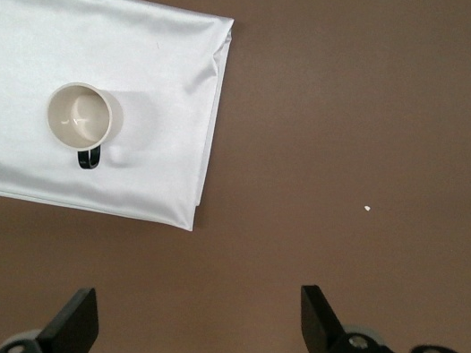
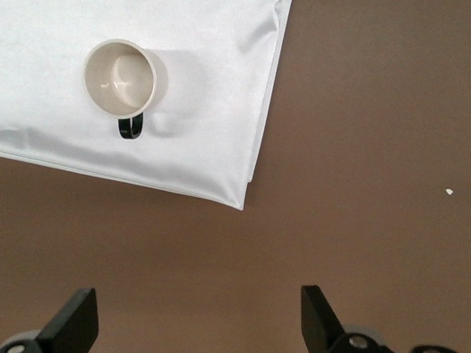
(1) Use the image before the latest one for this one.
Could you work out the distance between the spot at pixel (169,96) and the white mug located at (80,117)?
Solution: approximately 15cm
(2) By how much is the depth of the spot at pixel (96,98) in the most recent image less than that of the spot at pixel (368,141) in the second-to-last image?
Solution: 15cm
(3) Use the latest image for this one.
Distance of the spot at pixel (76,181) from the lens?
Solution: approximately 54cm
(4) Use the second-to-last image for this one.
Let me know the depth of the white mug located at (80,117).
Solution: approximately 56cm
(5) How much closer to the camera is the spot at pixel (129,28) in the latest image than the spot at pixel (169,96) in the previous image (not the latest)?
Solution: 8cm
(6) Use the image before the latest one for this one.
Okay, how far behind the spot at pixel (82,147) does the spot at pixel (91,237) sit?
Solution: approximately 9cm
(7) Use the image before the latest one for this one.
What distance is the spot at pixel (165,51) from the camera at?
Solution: approximately 55cm
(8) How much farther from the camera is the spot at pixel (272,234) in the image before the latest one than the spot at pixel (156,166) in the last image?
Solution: 9cm
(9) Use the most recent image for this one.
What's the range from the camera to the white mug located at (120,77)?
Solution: approximately 50cm
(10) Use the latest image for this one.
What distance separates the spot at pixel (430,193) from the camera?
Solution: approximately 52cm
